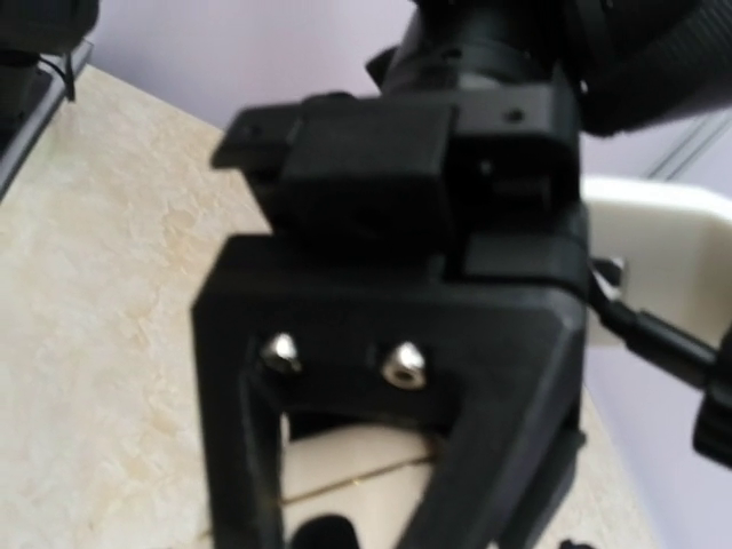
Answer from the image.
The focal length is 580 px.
Give the depth of point [500, 243] relative to the camera. Measure in centimeters. No need to be exact. Format: JSON
=> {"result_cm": 9}
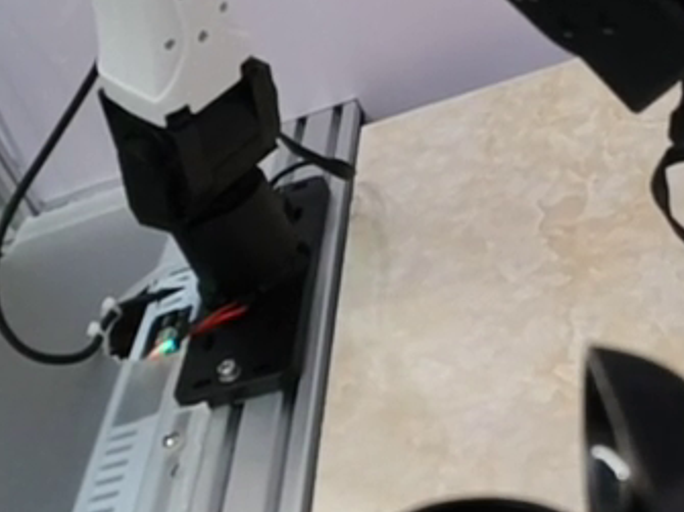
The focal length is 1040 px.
Give the depth of point [505, 368] relative to the camera. Measure in centimeters. No need to be exact. Format: JSON
=> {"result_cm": 48}
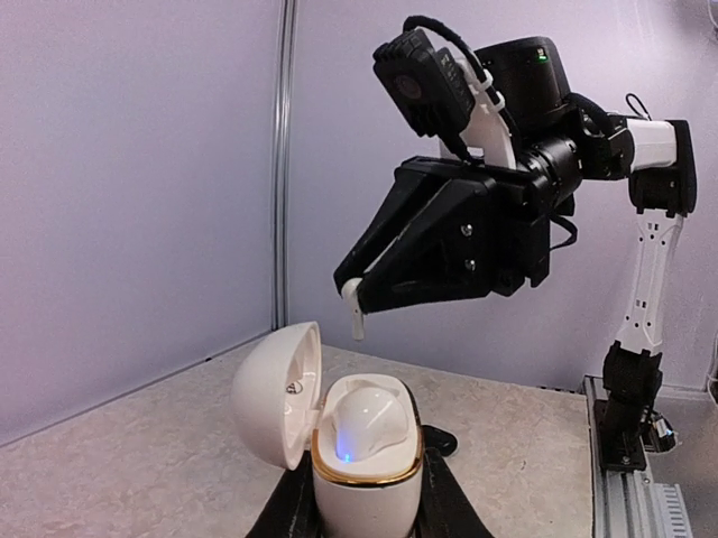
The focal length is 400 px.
Give the depth of point [95, 474] relative to the camera. Measure in centimeters. No need to be exact. Format: JSON
=> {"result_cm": 37}
